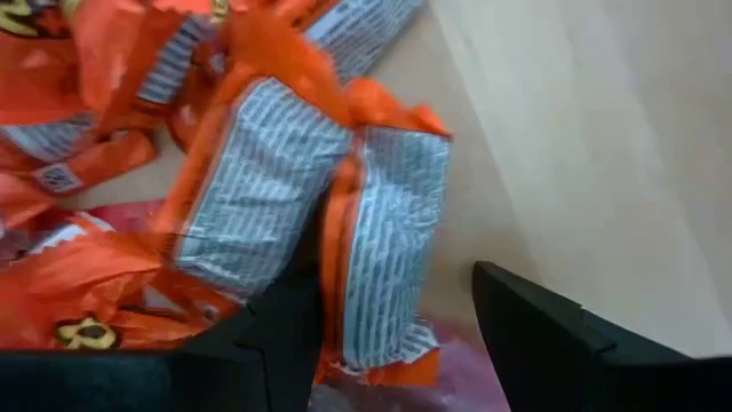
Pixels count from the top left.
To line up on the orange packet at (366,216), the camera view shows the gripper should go up.
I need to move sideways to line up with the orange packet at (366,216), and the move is 1 centimetre to the left.
